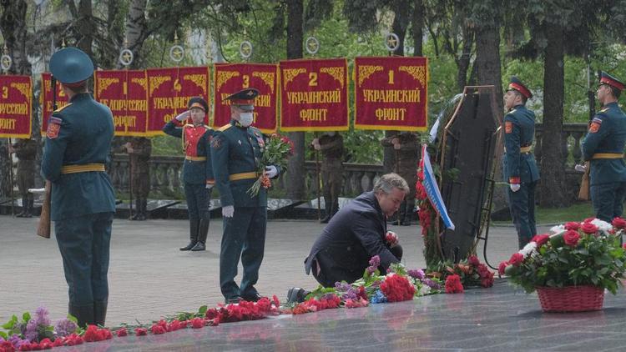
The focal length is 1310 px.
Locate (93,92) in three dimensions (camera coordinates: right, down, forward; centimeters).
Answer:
(-466, -178, 2773)

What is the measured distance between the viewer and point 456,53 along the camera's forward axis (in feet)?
113

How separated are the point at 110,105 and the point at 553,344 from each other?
17.7m

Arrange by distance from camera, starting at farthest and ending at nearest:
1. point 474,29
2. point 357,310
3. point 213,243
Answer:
point 474,29 > point 213,243 > point 357,310

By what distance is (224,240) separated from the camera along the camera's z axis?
11789 mm

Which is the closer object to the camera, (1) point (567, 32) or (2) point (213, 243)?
(2) point (213, 243)

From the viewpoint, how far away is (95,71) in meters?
25.4

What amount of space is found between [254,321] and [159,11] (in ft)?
60.0

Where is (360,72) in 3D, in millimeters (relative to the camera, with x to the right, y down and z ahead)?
(772, -1688, 21453)

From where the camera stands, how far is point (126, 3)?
104ft

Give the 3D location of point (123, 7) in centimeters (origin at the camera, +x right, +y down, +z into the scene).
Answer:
(-457, -407, 3169)

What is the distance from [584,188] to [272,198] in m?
11.6

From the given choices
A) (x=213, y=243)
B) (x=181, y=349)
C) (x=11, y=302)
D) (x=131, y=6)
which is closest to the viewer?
(x=181, y=349)

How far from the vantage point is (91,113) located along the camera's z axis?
372 inches

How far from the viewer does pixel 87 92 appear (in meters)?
9.59

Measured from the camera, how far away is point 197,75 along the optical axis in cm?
2338

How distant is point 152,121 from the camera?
945 inches

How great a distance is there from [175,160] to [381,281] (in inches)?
742

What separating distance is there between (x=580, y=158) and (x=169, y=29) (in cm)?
883

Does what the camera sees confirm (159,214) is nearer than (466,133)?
No

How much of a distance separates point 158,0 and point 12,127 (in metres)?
4.03

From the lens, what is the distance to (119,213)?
2544cm

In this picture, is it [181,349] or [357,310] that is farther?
[357,310]
